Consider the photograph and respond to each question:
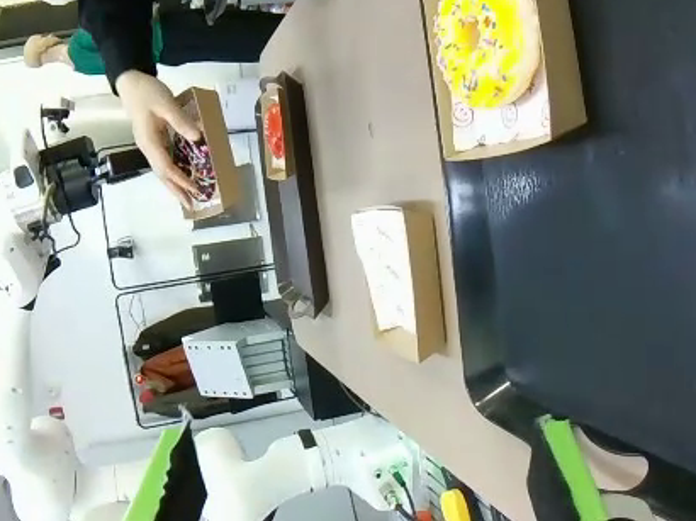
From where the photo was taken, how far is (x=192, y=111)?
0.642m

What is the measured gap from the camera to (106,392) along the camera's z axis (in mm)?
4231

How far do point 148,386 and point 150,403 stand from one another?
13.2 centimetres

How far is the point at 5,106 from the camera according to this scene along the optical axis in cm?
389.2

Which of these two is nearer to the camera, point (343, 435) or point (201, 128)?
point (201, 128)

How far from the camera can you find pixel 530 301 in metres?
0.410

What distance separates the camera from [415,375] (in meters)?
0.649

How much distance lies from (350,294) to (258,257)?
3.831 meters

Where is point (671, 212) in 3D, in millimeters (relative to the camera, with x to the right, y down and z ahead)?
(160, -24, 276)

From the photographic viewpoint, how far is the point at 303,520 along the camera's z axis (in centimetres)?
447.6

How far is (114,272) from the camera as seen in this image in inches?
166.41

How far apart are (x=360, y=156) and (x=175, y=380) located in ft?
12.916

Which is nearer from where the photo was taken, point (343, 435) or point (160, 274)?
point (343, 435)

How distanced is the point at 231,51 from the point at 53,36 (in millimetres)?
935

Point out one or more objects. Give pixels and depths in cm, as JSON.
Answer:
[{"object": "yellow donut", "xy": [488, 26], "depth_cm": 34.4}, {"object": "black tray", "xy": [656, 219], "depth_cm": 28.7}]

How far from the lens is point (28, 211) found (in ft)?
2.224

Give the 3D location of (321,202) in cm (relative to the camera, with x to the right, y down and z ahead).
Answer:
(-3.9, -8.4, 89.9)

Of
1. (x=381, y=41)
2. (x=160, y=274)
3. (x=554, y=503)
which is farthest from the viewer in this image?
(x=160, y=274)
